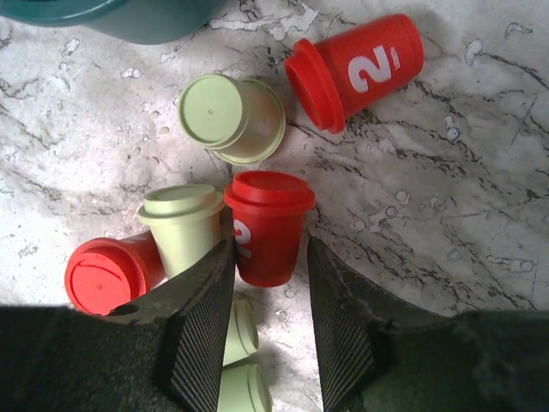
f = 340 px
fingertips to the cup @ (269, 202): 3.4 cm
